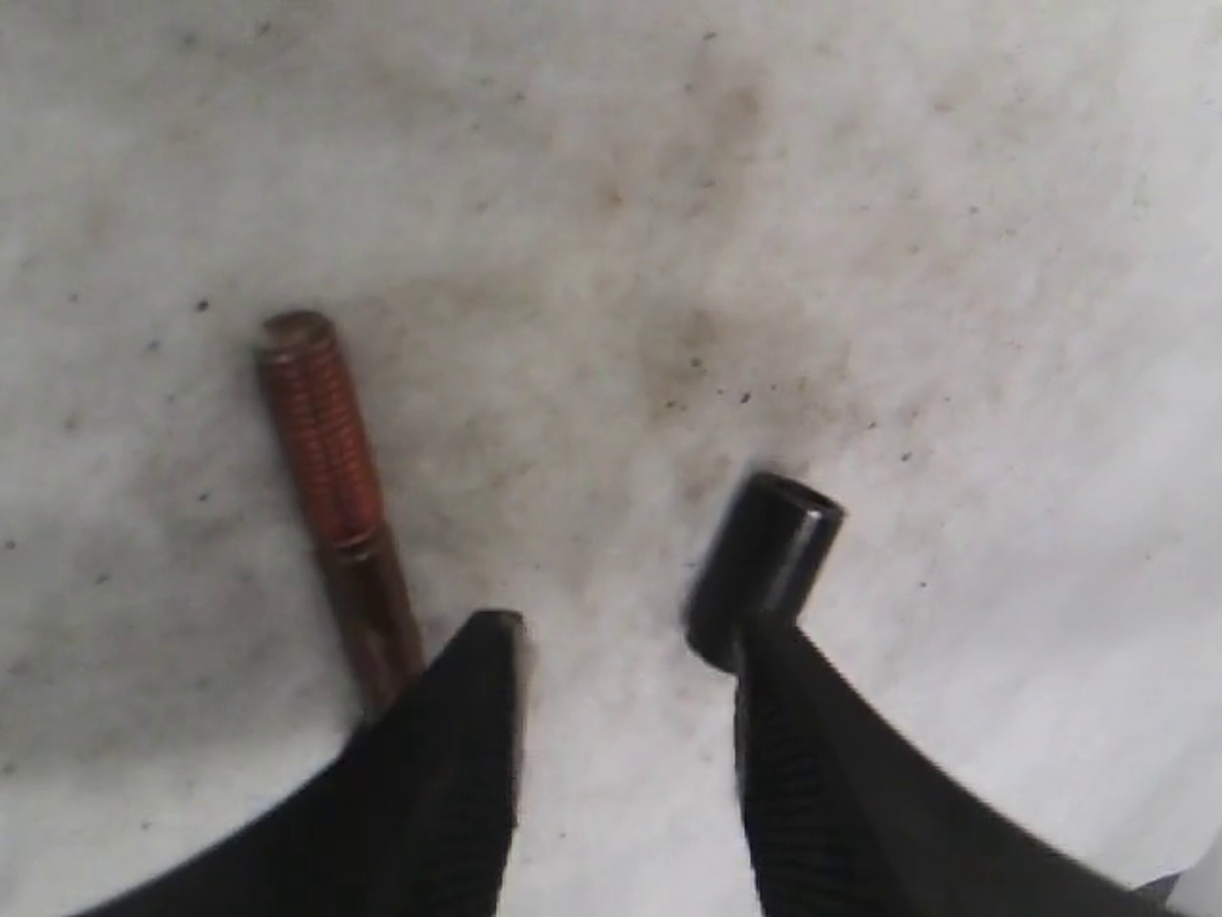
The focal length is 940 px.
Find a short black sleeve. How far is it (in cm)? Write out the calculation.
Pixel: (766, 560)
Edges: (712, 666), (800, 484)
Size in pixels = √((800 − 712)² + (666 − 484)²) = 202 px
Actual size ≈ 3.6 cm
Depth = focal length × actual size ÷ size in pixels = 940 × 3.6 ÷ 202 = 16.8 cm
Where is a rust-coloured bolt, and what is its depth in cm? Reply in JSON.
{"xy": [327, 472], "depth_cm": 11.1}
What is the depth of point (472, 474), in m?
0.133
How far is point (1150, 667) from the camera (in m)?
0.358
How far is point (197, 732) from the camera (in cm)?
12.3
